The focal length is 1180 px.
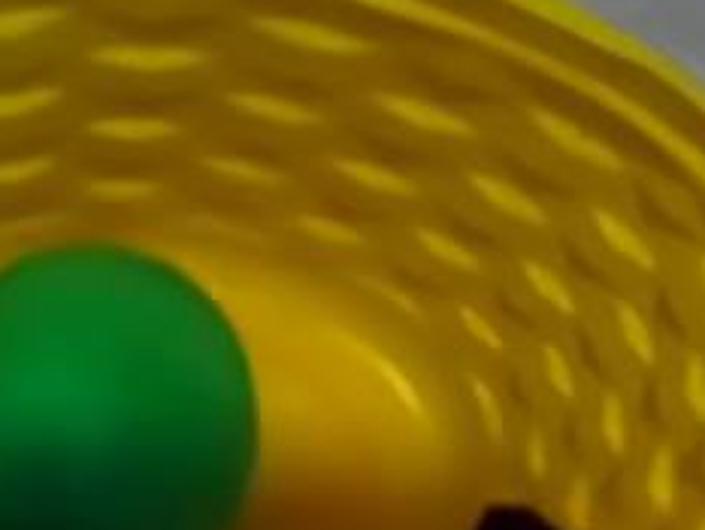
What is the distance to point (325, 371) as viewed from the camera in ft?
0.852

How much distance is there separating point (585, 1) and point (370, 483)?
158 mm

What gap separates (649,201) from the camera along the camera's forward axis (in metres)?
0.209

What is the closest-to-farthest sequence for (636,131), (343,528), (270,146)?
1. (636,131)
2. (270,146)
3. (343,528)

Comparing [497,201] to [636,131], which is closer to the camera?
[636,131]

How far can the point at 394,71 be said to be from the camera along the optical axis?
0.202m

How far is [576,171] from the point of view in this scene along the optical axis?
211 mm

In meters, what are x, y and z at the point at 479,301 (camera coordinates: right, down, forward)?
(0.027, 0.008, 0.246)

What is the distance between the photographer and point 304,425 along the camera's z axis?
0.254m

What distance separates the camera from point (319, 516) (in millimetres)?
247

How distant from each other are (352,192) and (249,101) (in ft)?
0.106

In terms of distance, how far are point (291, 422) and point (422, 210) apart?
0.055 meters

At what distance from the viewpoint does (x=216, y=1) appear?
186 millimetres

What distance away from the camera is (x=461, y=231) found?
0.235 m

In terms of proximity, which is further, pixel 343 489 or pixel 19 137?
pixel 343 489

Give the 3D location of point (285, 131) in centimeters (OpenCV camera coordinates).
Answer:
(-1.2, -2.5, 21.9)

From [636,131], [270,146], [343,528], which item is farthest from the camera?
[343,528]

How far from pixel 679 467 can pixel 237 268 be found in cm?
10.4

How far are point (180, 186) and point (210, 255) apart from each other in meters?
0.024

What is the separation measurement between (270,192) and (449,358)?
0.056 metres

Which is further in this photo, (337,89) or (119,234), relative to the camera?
(119,234)

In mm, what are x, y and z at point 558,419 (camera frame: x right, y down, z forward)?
(43, 32, 240)

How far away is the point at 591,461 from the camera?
0.230 meters
